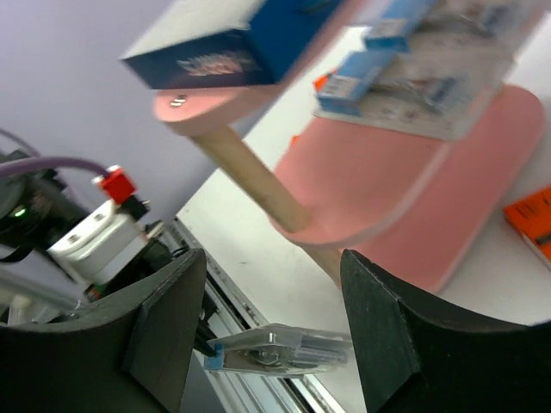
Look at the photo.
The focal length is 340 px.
closest to cam between the point at (343,368) and the pink tier located at (387,198)?
Options: the point at (343,368) | the pink tier located at (387,198)
the pink tier located at (387,198)

If I'm looking through this camera, how far away is the point at (89,84)?
Options: 476 mm | 719 mm | 315 mm
719 mm

Tell me how far into the scene the dark blue box located at (225,44) sits, measured from the camera.
Options: 166 mm | 88 mm
166 mm

Tell me how far into the scene the point at (143,237) sits, measured from the camera.
Options: 380 mm | 230 mm
230 mm

Which of these two is further from the camera: the point at (258,287), the point at (407,22)?
Options: the point at (258,287) | the point at (407,22)
the point at (258,287)

